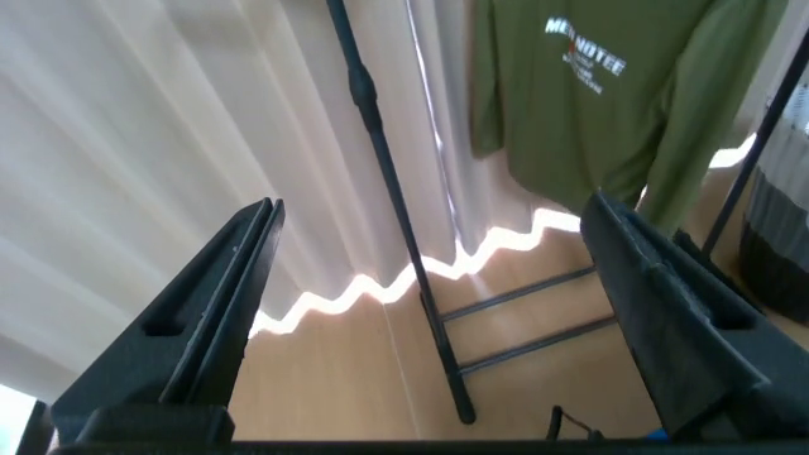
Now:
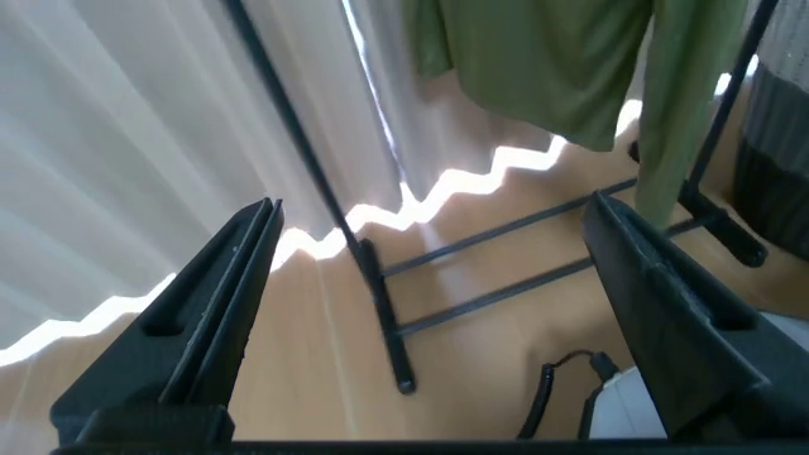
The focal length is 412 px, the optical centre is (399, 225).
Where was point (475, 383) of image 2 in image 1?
[525, 417]
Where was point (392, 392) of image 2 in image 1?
[456, 422]
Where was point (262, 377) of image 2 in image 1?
[344, 405]
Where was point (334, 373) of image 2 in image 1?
[406, 404]
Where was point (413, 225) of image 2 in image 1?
[464, 276]
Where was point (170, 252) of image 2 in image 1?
[266, 297]
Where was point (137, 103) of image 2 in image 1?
[270, 192]
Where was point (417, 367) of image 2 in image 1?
[476, 402]
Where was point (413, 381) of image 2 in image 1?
[474, 413]
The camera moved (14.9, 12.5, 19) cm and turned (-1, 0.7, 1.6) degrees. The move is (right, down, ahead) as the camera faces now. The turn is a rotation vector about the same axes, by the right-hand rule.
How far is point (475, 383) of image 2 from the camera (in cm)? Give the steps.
In image 1: (525, 417)
Lens distortion: small
With the camera's turn undone = (525, 417) rotated by (1, -0.7, -1.6) degrees = (524, 404)
Disparity in x = 524 - 475 = 49 px
Pixels from centre = 524 - 399 = 125 px
Depth = (focal length * move right - pixels from centre * move ahead) / disparity = (412 * 14.9 - 125 * 19) / 49 = (6138.8 - 2375) / 49 = 3763.8 / 49 = 76.8 cm
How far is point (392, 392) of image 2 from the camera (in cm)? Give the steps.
In image 1: (456, 422)
Lens distortion: small
With the camera's turn undone = (456, 422) rotated by (1, -0.7, -1.6) degrees = (456, 411)
Disparity in x = 456 - 392 = 64 px
Pixels from centre = 456 - 399 = 57 px
Depth = (focal length * move right - pixels from centre * move ahead) / disparity = (412 * 14.9 - 57 * 19) / 64 = (6138.8 - 1083) / 64 = 5055.8 / 64 = 79.0 cm
